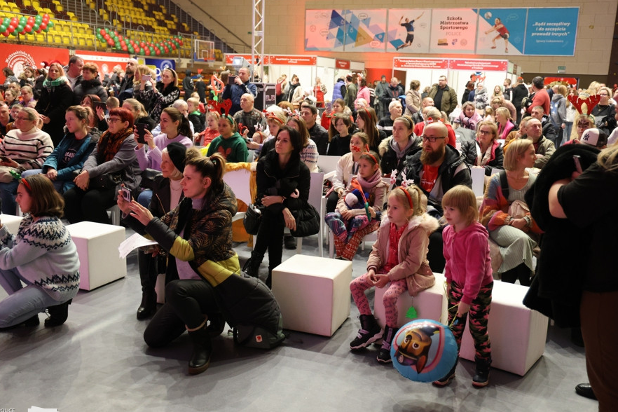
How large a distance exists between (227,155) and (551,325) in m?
3.12

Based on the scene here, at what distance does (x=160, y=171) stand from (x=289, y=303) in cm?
216

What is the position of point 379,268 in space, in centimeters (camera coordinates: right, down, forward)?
(42, 38, 330)

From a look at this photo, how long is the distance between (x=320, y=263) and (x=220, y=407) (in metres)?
1.26

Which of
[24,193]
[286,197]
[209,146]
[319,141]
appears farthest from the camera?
[319,141]

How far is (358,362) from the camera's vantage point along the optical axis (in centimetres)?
307

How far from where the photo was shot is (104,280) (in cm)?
412

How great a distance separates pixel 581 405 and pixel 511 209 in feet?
4.44

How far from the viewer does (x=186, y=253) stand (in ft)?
9.50

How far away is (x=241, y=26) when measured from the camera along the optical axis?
21.6 meters

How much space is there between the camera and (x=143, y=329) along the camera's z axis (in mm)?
3429

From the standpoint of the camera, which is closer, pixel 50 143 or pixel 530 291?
pixel 530 291

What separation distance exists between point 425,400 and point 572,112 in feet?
32.8

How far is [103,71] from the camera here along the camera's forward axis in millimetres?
14220

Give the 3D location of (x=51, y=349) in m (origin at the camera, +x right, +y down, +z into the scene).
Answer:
(-1.45, 0.80, 3.11)

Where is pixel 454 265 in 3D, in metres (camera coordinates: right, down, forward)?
(0.75, 0.30, 2.83)

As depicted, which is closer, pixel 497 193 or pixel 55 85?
pixel 497 193

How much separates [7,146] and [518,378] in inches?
192

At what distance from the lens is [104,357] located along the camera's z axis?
9.98ft

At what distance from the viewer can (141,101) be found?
24.3ft

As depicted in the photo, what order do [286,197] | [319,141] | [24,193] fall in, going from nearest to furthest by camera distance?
[24,193]
[286,197]
[319,141]

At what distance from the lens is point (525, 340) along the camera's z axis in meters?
2.90

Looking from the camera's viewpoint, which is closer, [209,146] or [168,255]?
[168,255]
